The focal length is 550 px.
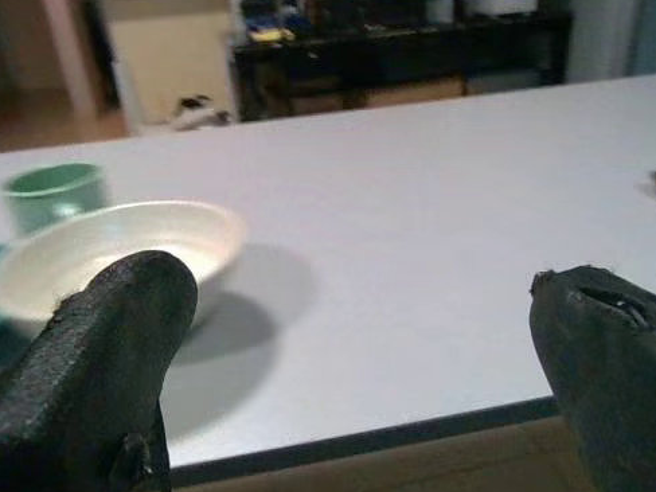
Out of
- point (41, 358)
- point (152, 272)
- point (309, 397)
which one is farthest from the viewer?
point (309, 397)

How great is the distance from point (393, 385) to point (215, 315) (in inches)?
4.91

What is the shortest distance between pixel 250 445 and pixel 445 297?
166mm

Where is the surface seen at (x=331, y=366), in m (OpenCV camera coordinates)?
(0.002, 0.069, 0.314)

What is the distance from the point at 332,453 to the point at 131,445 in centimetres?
21.4

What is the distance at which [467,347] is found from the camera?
0.322 m

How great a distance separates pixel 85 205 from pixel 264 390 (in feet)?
0.666

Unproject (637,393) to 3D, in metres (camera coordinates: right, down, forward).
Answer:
(0.040, 0.019, 0.072)

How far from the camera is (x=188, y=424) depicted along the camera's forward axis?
0.915 feet

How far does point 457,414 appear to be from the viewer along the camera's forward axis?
0.918 feet

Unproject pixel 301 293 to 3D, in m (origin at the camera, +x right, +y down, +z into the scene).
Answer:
(-0.018, 0.033, 0.376)

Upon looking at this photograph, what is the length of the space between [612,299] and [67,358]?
76 millimetres

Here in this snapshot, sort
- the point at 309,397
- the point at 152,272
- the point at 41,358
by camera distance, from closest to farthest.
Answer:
the point at 41,358 < the point at 152,272 < the point at 309,397

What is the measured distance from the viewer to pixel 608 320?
0.078 m

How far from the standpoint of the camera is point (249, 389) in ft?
0.980

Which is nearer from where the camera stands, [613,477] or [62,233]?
[613,477]

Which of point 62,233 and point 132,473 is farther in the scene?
point 62,233

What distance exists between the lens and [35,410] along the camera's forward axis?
5.8cm

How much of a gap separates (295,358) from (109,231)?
155 mm

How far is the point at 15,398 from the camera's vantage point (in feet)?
0.192

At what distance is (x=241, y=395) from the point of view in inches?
11.61

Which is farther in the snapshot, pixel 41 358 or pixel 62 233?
pixel 62 233

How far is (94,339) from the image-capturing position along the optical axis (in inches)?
2.63
